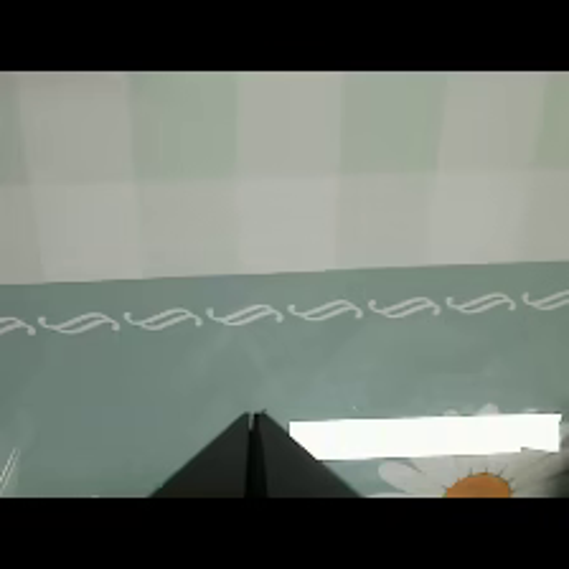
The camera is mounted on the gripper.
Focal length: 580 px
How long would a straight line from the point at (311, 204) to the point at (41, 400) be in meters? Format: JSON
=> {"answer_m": 0.161}
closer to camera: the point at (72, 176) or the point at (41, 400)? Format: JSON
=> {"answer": "point at (72, 176)"}
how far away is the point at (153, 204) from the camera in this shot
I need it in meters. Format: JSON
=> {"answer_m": 0.256}
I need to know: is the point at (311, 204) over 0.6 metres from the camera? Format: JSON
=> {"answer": false}
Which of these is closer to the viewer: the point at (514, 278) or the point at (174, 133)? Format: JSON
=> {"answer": "point at (174, 133)"}
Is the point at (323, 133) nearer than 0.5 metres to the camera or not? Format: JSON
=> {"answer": true}
